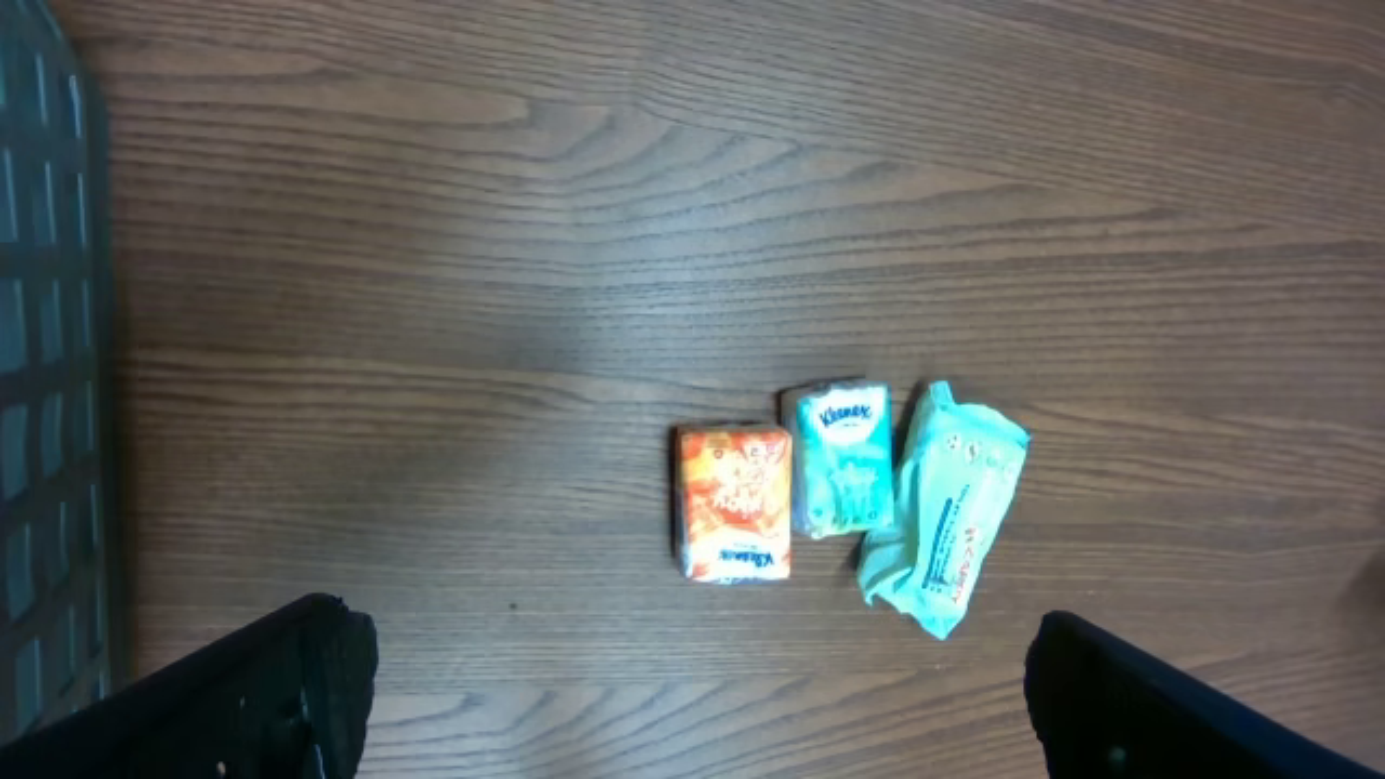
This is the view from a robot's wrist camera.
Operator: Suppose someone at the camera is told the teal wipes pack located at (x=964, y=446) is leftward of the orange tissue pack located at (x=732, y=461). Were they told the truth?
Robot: no
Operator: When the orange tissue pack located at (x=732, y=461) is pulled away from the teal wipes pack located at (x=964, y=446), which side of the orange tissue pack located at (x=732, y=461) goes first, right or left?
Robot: left
